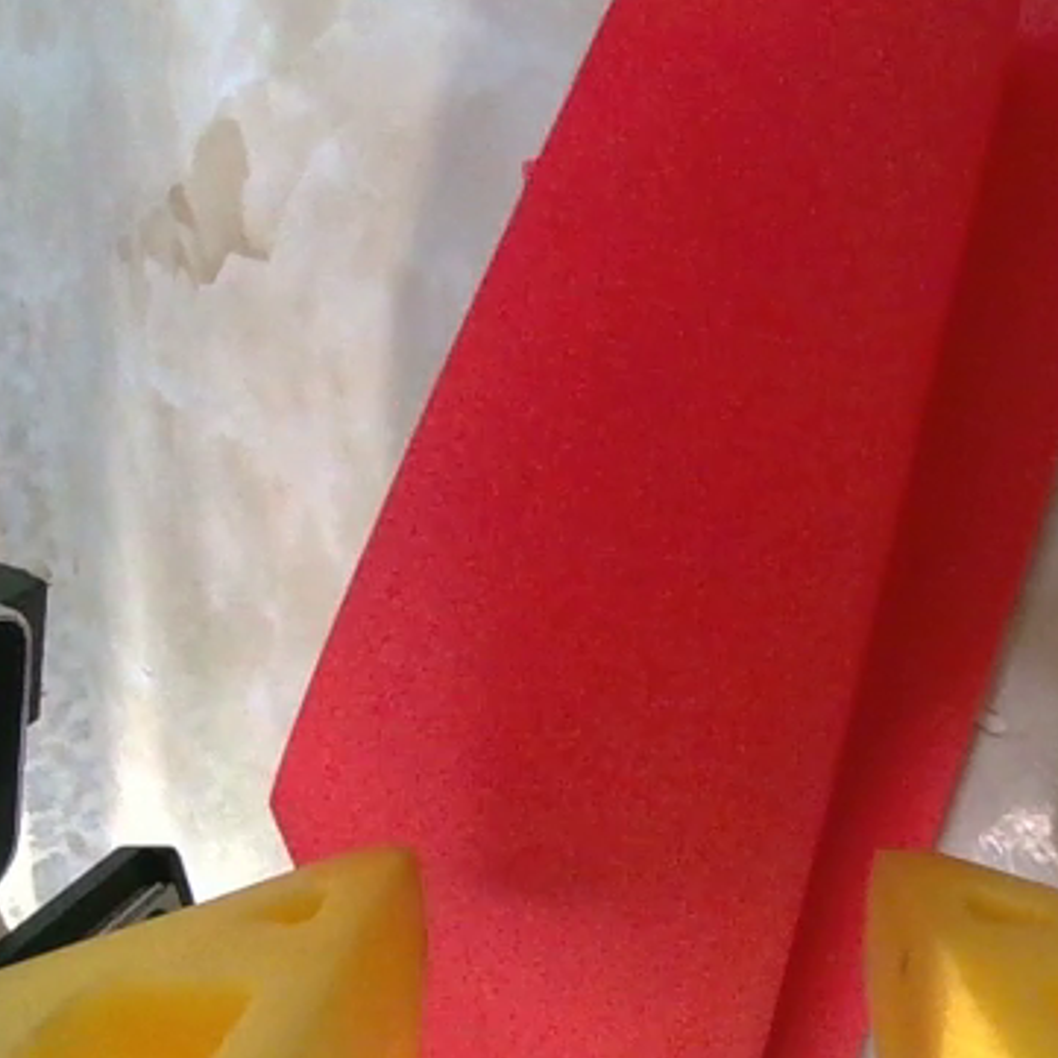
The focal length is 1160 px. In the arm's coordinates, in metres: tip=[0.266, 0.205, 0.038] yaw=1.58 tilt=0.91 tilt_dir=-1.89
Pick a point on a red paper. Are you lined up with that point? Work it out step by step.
Red paper: pixel (681, 722)
Spot straight below the gripper: (727, 870)
Error right in the picture ≈ -0.003 m
Error up in the picture ≈ 0.013 m
Picture right, in the arm's axes = (cos(yaw), sin(yaw)) = (cos(1.58), sin(1.58)) = (-0.009, 1.000)
Picture up, in the arm's axes = (-sin(yaw), cos(yaw)) = (-1.000, -0.009)
Move = error right * picture right + error up * picture up = -0.003 * (-0.009, 1.000) + 0.013 * (-1.000, -0.009) = (-0.013, -0.003) m
Target = tip + move = (0.266, 0.205) + (-0.013, -0.003) = (0.253, 0.202) m
Distance to move = sqrt((-0.013)^2 + (-0.003)^2) = 0.013 m
Lined up (within 0.02 m)? 0.013 < 0.02, so yes
